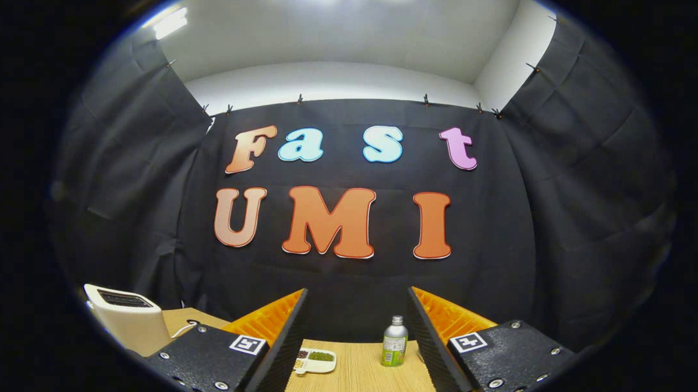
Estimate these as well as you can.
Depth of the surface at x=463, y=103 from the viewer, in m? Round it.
1.47 metres
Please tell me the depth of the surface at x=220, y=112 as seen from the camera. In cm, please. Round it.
136 centimetres
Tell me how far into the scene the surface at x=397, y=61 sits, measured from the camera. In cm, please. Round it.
169 centimetres
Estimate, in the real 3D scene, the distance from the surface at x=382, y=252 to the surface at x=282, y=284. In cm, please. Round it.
42 centimetres
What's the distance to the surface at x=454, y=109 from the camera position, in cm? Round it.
116 centimetres
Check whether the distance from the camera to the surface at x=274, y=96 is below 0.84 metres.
No
